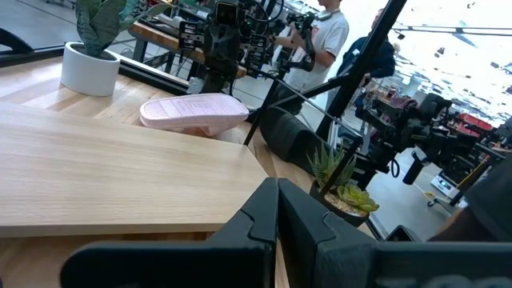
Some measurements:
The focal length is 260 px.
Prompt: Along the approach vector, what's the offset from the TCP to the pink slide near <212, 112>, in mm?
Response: 432 millimetres forward.

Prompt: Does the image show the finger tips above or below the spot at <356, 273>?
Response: The finger tips appear above the spot at <356, 273> in the image.

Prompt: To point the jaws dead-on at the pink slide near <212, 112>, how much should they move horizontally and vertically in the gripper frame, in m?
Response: Move the gripper 0.106 metres to the left and 0.062 metres down.

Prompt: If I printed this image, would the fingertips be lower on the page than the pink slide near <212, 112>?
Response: Yes.

